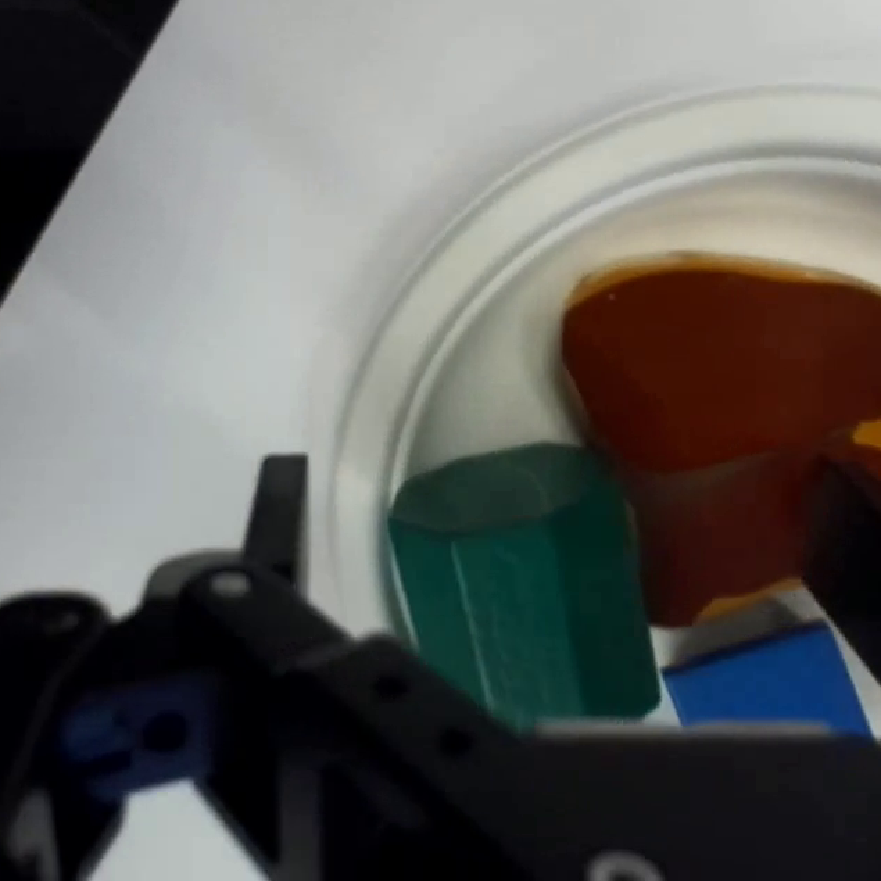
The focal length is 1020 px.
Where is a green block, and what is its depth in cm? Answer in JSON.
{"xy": [507, 522], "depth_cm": 16.3}
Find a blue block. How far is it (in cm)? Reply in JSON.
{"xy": [779, 677], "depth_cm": 18.0}
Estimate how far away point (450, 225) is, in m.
0.189
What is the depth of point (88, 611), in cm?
11.1
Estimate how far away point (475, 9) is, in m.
0.179
